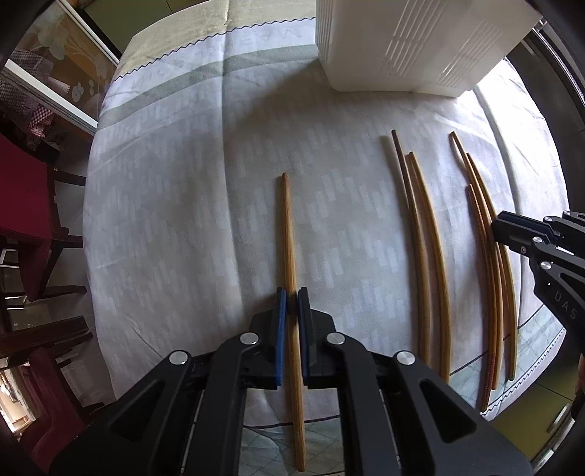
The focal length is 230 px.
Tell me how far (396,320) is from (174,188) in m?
0.17

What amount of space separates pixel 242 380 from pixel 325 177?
11.5 cm

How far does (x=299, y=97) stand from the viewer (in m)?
0.14

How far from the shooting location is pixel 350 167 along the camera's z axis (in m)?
0.13

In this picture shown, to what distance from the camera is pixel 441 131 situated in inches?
5.11

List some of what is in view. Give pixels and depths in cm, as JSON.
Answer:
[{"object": "bench", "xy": [183, 205], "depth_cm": 13.4}, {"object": "lone chopstick", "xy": [289, 234], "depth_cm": 12.8}]

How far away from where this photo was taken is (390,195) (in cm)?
12.9

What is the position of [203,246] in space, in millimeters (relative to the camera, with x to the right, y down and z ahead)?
(-53, 4, 132)

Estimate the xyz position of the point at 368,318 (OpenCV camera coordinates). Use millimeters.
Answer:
(48, 48, 126)

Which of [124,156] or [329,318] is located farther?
[124,156]

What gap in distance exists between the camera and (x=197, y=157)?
135 mm

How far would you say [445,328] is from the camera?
4.70 inches

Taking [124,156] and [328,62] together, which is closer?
[328,62]

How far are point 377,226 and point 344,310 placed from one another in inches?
2.10

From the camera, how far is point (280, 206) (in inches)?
5.17

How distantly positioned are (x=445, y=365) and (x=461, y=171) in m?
0.14

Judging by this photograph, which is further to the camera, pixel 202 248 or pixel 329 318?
pixel 202 248

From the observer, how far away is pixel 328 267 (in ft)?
0.42
